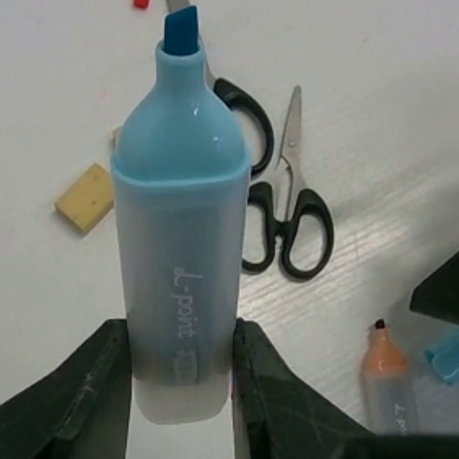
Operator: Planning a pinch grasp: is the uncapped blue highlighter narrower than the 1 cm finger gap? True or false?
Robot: False.
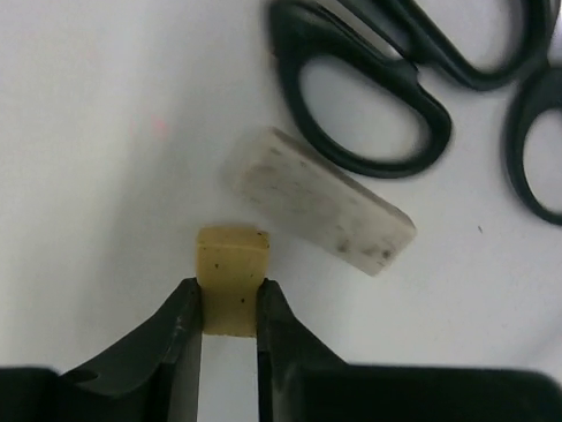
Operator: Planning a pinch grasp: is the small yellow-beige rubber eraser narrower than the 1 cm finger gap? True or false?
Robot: False.
